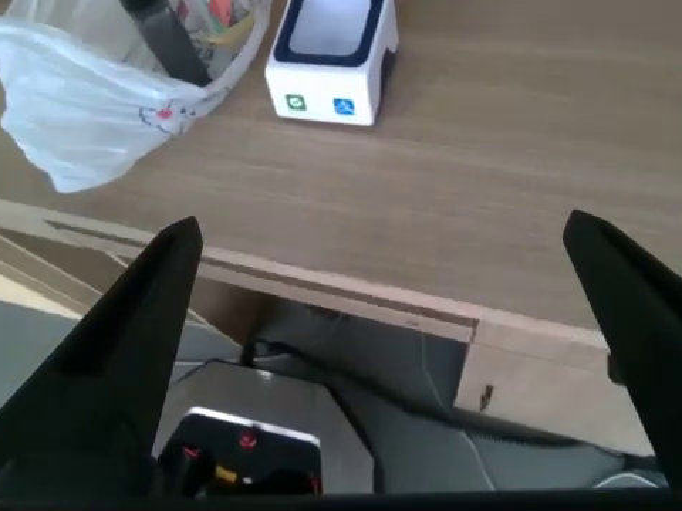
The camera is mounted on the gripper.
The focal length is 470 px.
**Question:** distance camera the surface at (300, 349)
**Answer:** 1.048 meters.

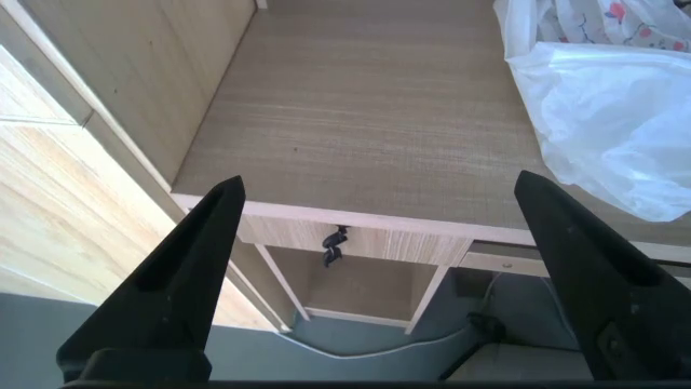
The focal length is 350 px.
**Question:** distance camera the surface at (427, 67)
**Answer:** 0.435 meters.

